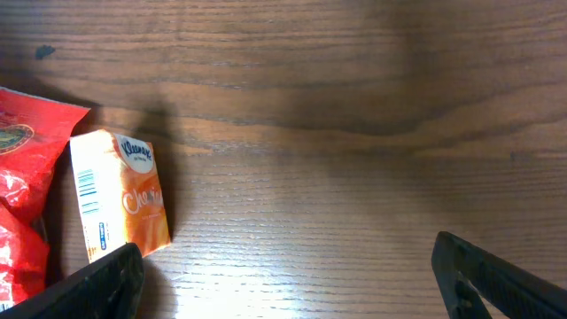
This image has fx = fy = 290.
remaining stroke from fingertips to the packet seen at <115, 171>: 0.07 m
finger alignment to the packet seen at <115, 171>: left: 0.09 m and up: 0.00 m
